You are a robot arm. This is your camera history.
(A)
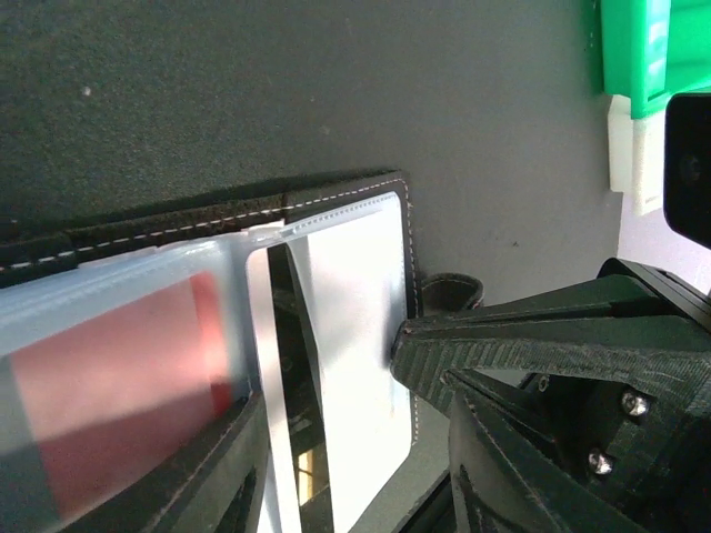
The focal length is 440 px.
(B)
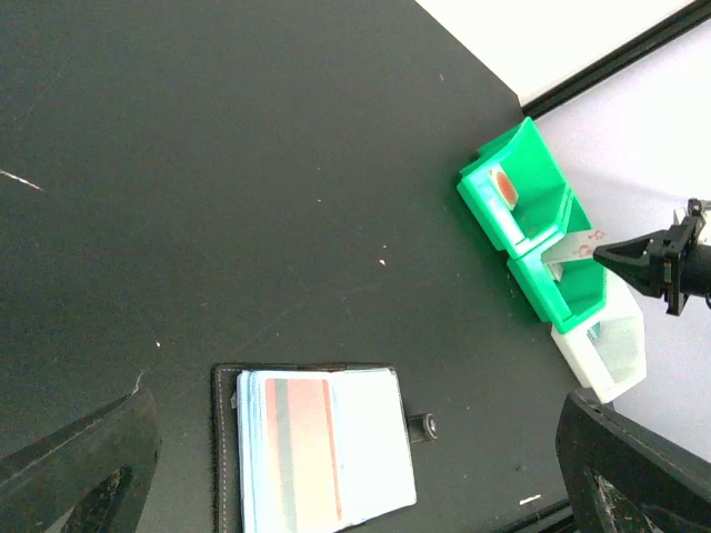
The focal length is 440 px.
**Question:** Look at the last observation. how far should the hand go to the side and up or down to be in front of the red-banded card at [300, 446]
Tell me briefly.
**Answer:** Just 3.5 centimetres to the left and 13.3 centimetres down.

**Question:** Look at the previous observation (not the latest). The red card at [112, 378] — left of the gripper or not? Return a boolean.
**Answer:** True

